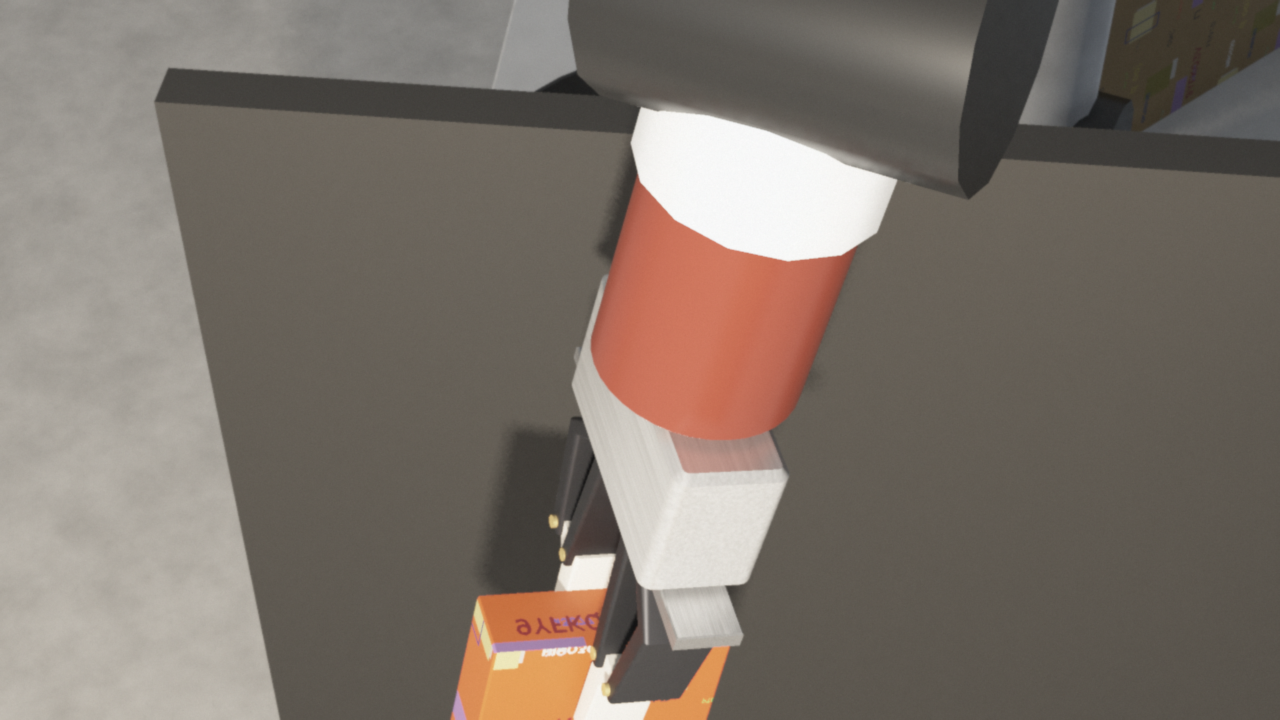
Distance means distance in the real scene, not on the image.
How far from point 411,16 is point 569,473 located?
1.923m

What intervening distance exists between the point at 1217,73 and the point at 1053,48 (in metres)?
0.362

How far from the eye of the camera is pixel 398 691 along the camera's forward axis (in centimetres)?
106.7

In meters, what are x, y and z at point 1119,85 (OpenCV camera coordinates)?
(0.301, -0.172, 1.433)

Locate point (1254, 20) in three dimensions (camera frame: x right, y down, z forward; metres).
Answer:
(0.404, -0.223, 1.502)

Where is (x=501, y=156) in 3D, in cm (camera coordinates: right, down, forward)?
(-5.0, -7.3, 82.5)

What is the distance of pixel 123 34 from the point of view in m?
2.614

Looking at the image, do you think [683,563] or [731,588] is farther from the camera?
[731,588]

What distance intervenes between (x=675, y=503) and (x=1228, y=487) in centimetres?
32.6

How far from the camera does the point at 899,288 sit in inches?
33.41

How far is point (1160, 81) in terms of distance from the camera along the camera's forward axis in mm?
1465

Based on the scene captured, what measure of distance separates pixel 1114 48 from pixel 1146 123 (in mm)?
98

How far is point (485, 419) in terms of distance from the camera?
92.6 centimetres

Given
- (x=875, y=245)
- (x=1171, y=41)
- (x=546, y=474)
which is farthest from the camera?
(x=1171, y=41)

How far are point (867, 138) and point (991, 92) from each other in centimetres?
3.4

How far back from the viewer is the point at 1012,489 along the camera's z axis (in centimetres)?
92.0

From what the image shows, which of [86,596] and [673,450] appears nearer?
[673,450]

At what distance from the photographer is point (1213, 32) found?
147.4cm

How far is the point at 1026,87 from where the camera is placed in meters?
0.617

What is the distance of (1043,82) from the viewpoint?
1204 millimetres

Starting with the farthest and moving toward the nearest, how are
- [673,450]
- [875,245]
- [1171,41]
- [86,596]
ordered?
[86,596] > [1171,41] > [875,245] > [673,450]

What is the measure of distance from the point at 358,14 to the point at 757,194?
209.6cm
